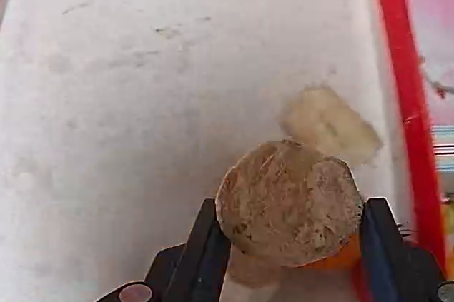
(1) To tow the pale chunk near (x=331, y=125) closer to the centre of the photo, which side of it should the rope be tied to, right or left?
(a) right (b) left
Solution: b
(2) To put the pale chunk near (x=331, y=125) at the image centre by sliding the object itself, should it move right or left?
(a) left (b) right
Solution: a
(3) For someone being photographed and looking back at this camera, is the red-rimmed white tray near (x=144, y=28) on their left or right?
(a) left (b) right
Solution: b
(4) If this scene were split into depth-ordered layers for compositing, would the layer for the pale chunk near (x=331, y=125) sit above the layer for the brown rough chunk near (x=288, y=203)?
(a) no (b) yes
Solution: a
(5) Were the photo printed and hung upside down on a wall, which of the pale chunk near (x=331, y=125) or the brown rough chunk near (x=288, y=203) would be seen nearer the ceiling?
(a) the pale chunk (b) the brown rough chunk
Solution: b
